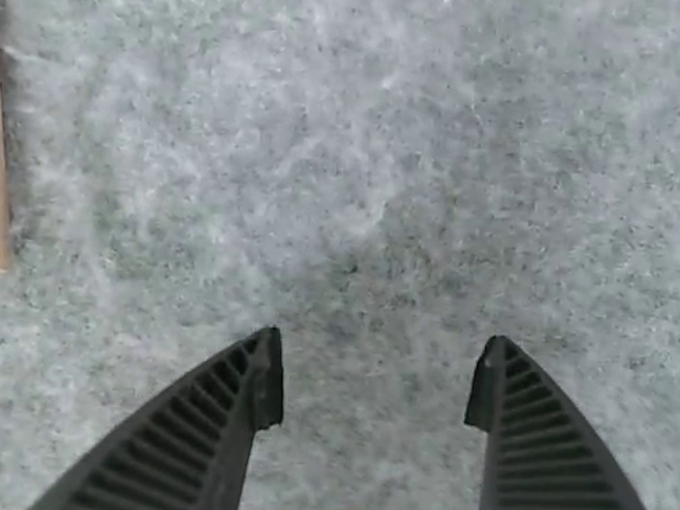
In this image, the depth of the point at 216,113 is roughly 7 inches.
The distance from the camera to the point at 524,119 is 7 inches.
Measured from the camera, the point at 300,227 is 7 inches away.
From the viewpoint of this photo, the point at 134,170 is 7 inches away.
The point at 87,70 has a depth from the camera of 7 inches.
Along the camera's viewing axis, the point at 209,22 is 7 inches out.
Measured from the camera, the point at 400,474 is 7 inches away.
